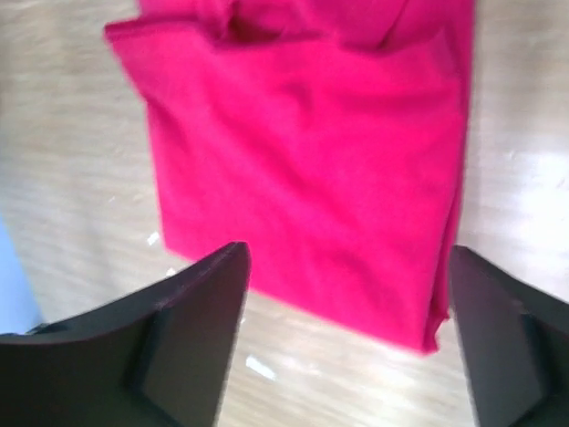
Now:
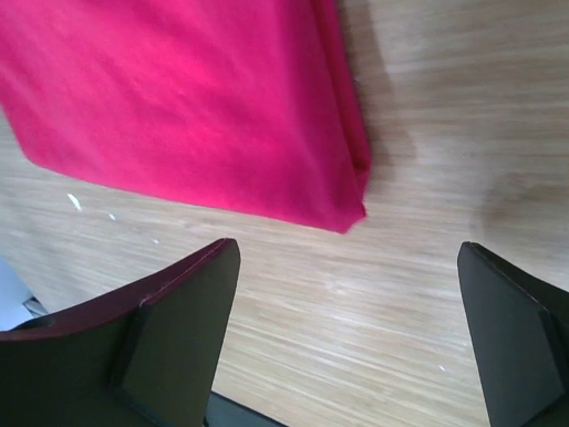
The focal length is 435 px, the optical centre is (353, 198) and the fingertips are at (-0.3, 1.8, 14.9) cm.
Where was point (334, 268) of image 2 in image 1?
[395, 367]
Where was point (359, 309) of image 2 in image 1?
[405, 396]
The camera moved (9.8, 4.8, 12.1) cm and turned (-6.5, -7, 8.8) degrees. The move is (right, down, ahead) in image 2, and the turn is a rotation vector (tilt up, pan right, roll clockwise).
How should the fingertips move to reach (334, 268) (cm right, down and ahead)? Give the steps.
Same point in image 1: (395, 367)
Lens distortion: small
With the camera's turn undone = (395, 367) rotated by (6.5, 7, -8.8) degrees = (468, 303)
Shift in x = 468 - 334 = 134 px
Pixels from centre = 468 - 353 = 115 px
Depth = (focal length * move right - pixels from centre * move ahead) / shift = (435 * 9.8 - 115 * 12.1) / 134 = (4263 - 1391.5) / 134 = 2871.5 / 134 = 21.4 cm
Right of the camera = (x - centre x) * depth / focal length = (334 - 353) * 21.4 / 435 = -0.9 cm
Down from the camera = (y - centre y) * depth / focal length = (268 - 198) * 21.4 / 435 = 3.4 cm
From the fingertips = (right, down, depth) - fingertips = (-0.9, 3.4, 21.4) - (-0.3, 1.8, 14.9) = (-0.6, 1.6, 6.5) cm
Between the fingers? no
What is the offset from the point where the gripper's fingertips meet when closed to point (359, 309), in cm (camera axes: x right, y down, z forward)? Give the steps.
Same point in image 1: (405, 396)
Lens distortion: small
With the camera's turn undone = (405, 396) rotated by (6.5, 7, -8.8) degrees = (482, 330)
Shift in x = 482 - 359 = 123 px
Pixels from centre = 482 - 353 = 129 px
Depth = (focal length * move right - pixels from centre * move ahead) / shift = (435 * 9.8 - 129 * 12.1) / 123 = (4263 - 1560.9) / 123 = 2702.1 / 123 = 22.0 cm
Right of the camera = (x - centre x) * depth / focal length = (359 - 353) * 22.0 / 435 = 0.3 cm
Down from the camera = (y - centre y) * depth / focal length = (309 - 198) * 22.0 / 435 = 5.6 cm
From the fingertips = (right, down, depth) - fingertips = (0.3, 5.6, 22.0) - (-0.3, 1.8, 14.9) = (0.6, 3.8, 7.1) cm
Between the fingers? no
